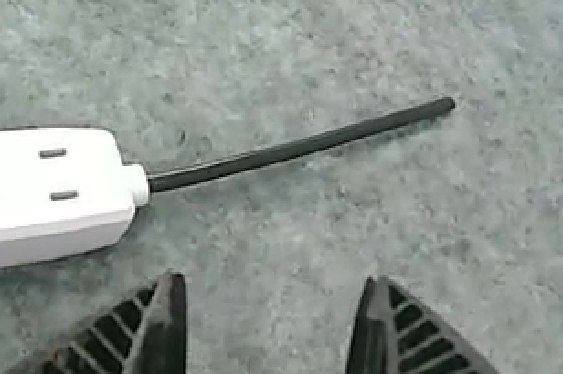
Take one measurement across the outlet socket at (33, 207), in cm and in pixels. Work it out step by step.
Physical span ≈ 3.3 cm
Endpoints: (21, 130), (42, 260)
Span in pixels = sqrt((42 - 21)^2 + (260 - 130)^2) = 132 px
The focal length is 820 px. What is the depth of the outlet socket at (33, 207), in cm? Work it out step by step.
Distance = focal length * physical span / span in pixels = 820 * 3.3 / 132 = 20.5 cm
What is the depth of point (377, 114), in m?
0.287
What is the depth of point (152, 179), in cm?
23.1
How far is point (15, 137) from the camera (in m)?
0.206
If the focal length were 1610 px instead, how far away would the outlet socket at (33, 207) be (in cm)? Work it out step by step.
Distance = focal length * physical span / span in pixels = 1610 * 3.3 / 132 = 40.2 cm
